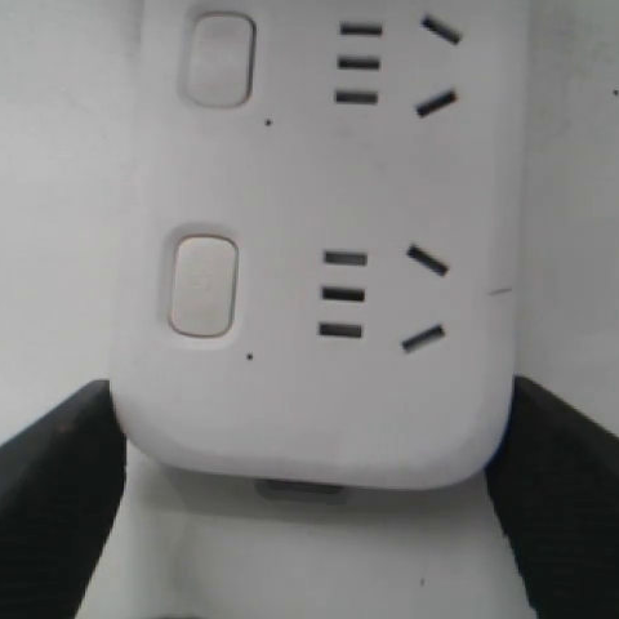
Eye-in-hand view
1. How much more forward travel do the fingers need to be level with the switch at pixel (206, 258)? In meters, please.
Around 0.006 meters
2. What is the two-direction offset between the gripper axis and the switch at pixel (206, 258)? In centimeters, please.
Left by 1.9 centimeters, up by 3.6 centimeters
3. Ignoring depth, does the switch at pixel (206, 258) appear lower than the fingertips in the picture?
No
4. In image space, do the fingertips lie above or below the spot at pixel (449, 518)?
Above
